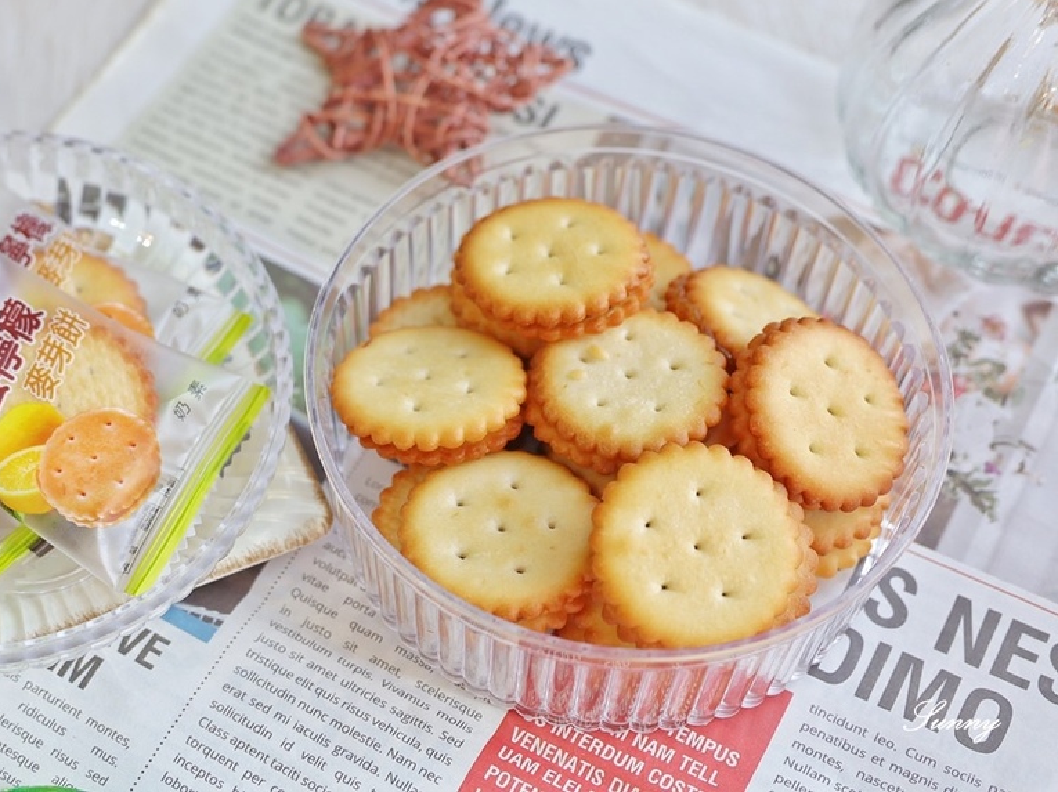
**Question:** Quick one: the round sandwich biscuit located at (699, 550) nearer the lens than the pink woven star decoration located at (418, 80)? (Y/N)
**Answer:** Y

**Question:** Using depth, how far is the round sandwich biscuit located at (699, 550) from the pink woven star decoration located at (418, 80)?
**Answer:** Around 6.7 inches

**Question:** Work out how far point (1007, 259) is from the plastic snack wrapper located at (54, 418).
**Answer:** Around 9.0 inches

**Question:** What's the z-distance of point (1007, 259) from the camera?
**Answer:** Around 19.1 inches

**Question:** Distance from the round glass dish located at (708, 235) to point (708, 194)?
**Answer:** Around 0.4 inches

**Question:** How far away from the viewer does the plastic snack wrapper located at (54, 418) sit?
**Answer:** Around 17.5 inches

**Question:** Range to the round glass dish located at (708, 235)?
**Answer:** Around 19.8 inches

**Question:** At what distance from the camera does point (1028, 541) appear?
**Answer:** Around 18.3 inches

